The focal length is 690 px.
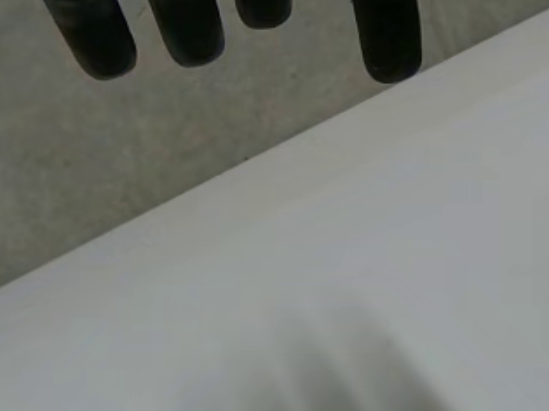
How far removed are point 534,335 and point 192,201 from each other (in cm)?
38.0

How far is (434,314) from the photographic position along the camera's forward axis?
0.332 m

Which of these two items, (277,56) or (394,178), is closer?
(394,178)

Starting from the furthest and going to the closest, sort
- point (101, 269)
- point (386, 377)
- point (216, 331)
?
1. point (101, 269)
2. point (216, 331)
3. point (386, 377)

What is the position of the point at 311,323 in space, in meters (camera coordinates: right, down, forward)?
(0.020, 0.065, 0.376)

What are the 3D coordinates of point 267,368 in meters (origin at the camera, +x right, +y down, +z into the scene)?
(-0.003, 0.085, 0.359)

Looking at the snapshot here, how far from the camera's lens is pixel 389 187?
475 millimetres

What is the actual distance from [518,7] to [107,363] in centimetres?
50.7

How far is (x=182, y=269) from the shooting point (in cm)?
50.6

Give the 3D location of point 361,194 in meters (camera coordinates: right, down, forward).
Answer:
(0.062, -0.008, 0.484)

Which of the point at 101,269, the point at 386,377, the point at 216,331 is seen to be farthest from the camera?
the point at 101,269

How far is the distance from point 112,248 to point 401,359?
13.50 inches

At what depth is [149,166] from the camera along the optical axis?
631 mm

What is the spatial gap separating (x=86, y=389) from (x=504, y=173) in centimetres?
28.6

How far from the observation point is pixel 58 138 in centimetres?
61.1

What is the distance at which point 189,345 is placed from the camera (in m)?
0.412

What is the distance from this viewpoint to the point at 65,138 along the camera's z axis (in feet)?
2.006

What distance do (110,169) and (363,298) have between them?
326 mm

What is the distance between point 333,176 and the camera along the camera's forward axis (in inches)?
20.95

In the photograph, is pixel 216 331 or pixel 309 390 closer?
pixel 309 390

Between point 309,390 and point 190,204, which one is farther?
point 190,204

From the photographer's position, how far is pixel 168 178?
0.637m

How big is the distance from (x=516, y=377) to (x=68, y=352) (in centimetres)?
30.6
